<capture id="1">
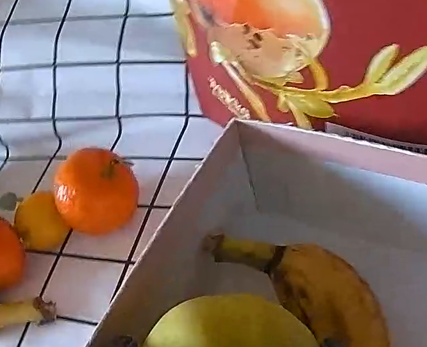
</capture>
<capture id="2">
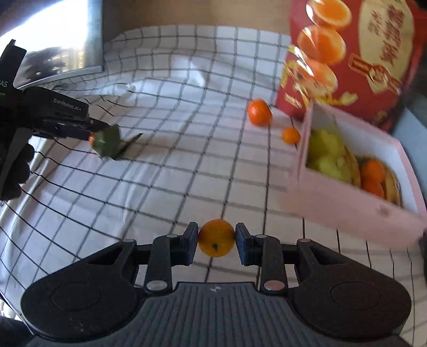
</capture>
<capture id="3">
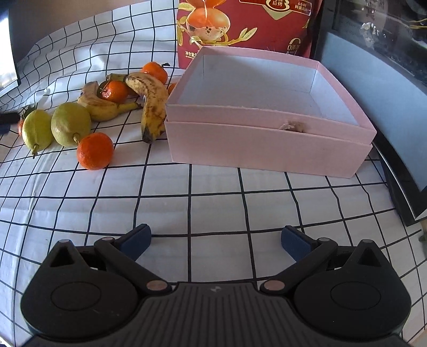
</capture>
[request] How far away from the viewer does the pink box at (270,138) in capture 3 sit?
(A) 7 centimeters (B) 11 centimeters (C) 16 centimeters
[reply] C
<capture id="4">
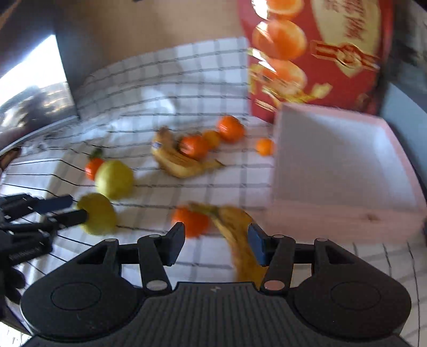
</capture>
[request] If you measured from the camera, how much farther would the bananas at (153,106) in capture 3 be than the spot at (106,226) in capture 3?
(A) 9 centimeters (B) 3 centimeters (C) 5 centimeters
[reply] C
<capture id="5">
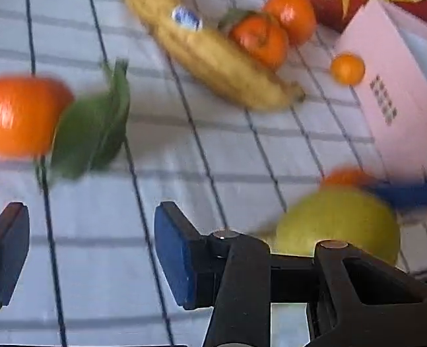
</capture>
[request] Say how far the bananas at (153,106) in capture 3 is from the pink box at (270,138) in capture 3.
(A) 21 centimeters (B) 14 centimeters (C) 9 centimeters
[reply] B
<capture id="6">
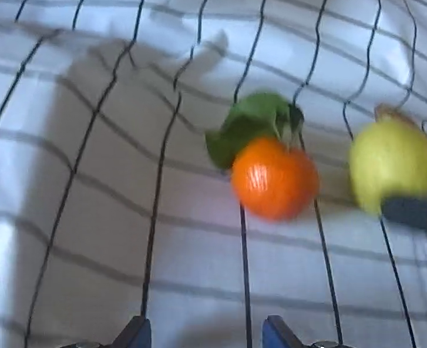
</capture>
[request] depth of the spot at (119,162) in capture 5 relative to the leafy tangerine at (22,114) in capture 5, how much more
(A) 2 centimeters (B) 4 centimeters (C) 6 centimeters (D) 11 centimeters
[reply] C
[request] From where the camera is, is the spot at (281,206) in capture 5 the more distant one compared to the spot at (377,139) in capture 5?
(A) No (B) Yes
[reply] A
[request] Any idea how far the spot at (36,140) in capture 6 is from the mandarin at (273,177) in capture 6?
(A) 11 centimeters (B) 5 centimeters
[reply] A
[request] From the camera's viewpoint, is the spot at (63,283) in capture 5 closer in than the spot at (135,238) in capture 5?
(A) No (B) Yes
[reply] B
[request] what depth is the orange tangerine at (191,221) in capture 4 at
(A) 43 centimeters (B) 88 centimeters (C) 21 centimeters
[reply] C
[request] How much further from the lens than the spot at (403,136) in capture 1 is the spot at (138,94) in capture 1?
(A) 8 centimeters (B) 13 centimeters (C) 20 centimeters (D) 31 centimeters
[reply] B
